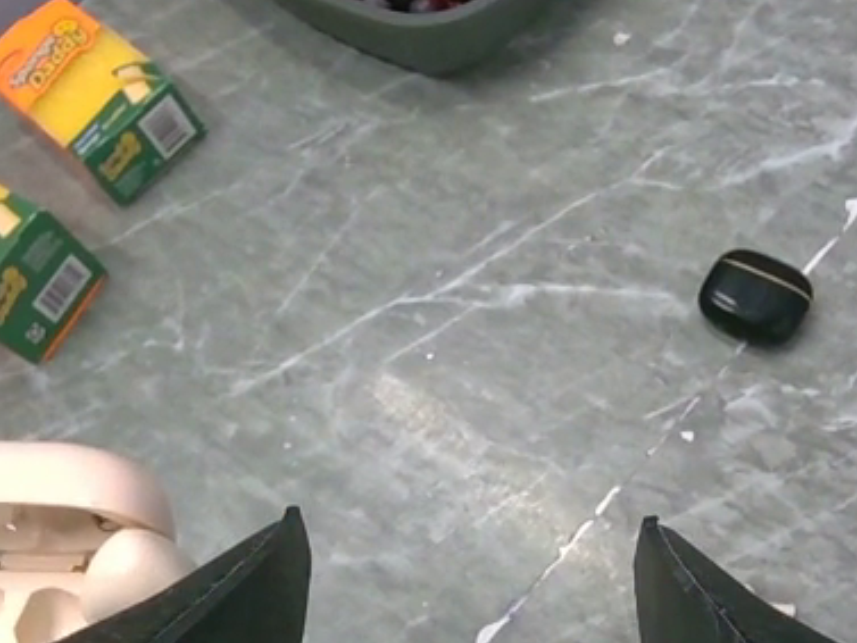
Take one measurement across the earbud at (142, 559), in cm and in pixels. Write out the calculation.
Real span: about 1.5 cm
Endpoints: (81, 590), (176, 543)
Span in pixels = sqrt((176 - 81)^2 + (590 - 543)^2) = 106 px
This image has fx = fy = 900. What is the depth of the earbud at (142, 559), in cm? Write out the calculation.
Distance = focal length * real span / span in pixels = 900 * 1.5 / 106 = 12.7 cm
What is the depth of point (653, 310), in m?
0.475
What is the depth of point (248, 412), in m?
0.487
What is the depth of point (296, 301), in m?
0.507
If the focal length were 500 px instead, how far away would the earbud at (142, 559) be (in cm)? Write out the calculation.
Distance = focal length * real span / span in pixels = 500 * 1.5 / 106 = 7.1 cm
